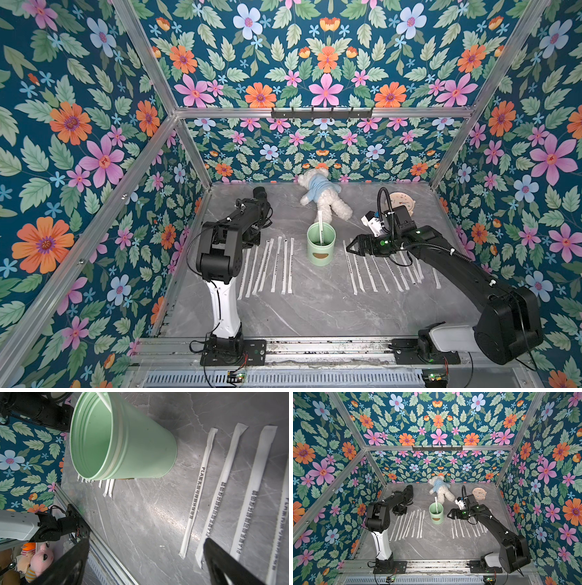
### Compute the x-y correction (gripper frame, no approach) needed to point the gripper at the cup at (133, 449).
Left 1.2 cm, up 5.5 cm

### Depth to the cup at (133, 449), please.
13.9 cm

